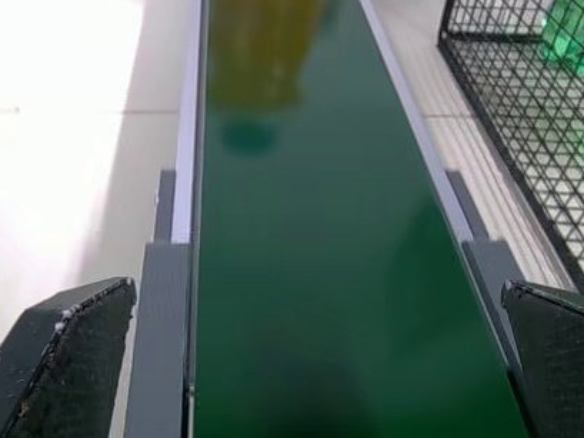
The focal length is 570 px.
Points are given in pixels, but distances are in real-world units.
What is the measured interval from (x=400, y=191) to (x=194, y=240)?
71 millimetres

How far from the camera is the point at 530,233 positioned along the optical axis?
11.57 inches

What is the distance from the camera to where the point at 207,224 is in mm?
174

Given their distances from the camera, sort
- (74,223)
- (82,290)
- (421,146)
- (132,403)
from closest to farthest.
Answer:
(82,290), (132,403), (421,146), (74,223)

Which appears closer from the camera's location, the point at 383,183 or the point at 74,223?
the point at 383,183

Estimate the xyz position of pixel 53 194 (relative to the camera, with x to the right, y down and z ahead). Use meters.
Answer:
(-0.133, -0.014, 0.309)

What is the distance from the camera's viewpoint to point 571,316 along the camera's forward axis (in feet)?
0.272

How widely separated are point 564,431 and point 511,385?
0.197 ft

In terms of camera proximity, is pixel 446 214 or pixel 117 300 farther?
pixel 446 214

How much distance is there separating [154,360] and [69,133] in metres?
0.254

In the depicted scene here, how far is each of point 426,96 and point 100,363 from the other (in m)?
0.348

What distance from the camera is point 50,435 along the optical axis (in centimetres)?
6.4

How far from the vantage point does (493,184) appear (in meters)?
0.324

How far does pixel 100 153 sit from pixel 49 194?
0.043m

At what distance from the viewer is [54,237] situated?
0.934ft

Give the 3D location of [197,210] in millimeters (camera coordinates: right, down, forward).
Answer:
(-30, -3, 181)

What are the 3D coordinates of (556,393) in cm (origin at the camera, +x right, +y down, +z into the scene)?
(4.0, 2.7, 8.6)

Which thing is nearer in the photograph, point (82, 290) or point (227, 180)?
point (82, 290)

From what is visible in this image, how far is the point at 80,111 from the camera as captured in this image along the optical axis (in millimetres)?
367

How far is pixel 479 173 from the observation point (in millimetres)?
331

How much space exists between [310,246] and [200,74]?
11.6 cm

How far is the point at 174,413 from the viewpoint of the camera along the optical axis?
0.416 ft

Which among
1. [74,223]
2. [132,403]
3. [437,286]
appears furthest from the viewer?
[74,223]
